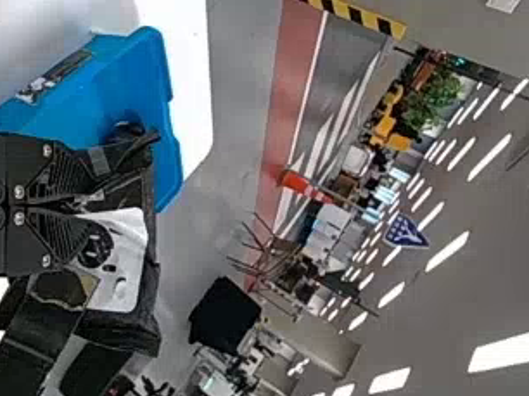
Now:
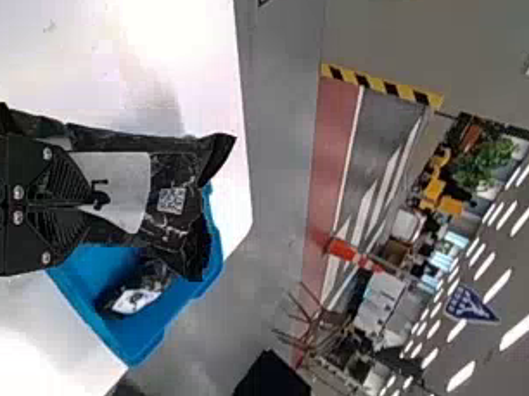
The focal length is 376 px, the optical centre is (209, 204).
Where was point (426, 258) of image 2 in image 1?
[371, 192]
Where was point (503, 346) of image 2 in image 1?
[429, 268]
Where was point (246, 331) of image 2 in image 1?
[202, 258]
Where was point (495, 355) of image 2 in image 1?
[421, 276]
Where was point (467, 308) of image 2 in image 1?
[404, 235]
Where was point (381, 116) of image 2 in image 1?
[341, 47]
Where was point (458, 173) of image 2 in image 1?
[408, 111]
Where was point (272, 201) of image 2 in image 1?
[230, 131]
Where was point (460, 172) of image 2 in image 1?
[410, 110]
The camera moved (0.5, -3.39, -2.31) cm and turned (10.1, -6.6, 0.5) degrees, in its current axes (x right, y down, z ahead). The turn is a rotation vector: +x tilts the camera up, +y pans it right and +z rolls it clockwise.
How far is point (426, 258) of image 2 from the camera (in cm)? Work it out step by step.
Same point in image 1: (371, 192)
Lens distortion: small
With the camera's turn undone = (371, 192) rotated by (-10.1, 6.6, -0.5) degrees = (428, 258)
Disparity in x = 428 − 426 = 2 px, too small to triangulate
Estimated depth ≈ 804.6 cm
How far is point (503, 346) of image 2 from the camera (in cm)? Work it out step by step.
Same point in image 1: (429, 268)
Lens distortion: small
With the camera's turn undone = (429, 268) rotated by (-10.1, 6.6, -0.5) degrees = (506, 345)
Disparity in x = 506 − 503 = 3 px, too small to triangulate
Estimated depth ≈ 480.2 cm
